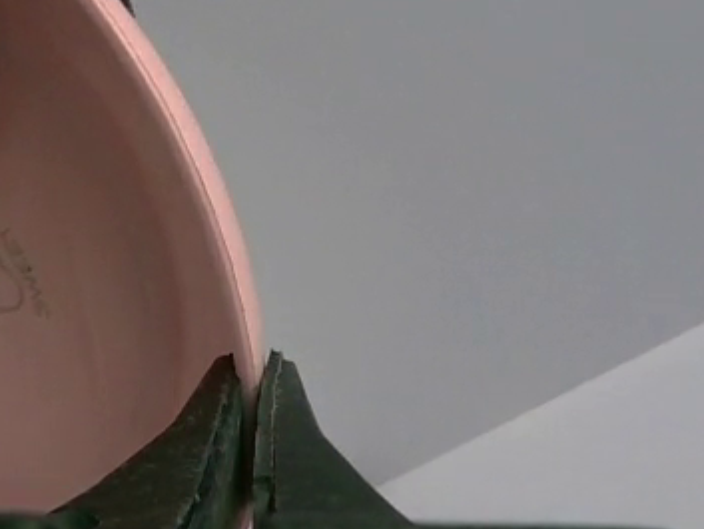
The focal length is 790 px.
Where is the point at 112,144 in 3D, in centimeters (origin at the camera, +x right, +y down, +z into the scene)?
(-4.5, -2.3, 14.5)

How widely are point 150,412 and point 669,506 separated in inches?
25.71

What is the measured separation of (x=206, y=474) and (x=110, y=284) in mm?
84

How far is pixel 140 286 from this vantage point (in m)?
0.157

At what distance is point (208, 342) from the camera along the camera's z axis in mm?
142

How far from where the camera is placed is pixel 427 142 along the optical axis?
2.417 ft

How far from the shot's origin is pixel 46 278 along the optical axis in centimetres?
17.3

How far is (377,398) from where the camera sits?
2.952ft

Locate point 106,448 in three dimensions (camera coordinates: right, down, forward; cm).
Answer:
(-5.7, 4.3, 17.7)

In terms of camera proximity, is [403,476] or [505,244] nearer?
[505,244]

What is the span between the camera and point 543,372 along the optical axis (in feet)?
2.886

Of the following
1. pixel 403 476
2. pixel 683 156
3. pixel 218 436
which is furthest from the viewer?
pixel 403 476

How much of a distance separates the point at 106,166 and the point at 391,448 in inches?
32.77

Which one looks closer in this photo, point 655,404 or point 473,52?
point 473,52

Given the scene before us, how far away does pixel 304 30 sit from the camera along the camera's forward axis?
0.680m

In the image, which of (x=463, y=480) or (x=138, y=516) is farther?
(x=463, y=480)

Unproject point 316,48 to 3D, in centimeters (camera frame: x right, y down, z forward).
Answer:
(-3.2, -18.8, 68.8)

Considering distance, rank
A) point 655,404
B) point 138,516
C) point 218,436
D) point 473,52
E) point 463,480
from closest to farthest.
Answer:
point 138,516
point 218,436
point 473,52
point 655,404
point 463,480

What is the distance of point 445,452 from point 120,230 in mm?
830

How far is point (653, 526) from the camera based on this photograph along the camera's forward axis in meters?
0.703

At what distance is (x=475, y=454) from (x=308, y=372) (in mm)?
211

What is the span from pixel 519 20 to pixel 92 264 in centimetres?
58.8

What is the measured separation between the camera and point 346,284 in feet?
2.684
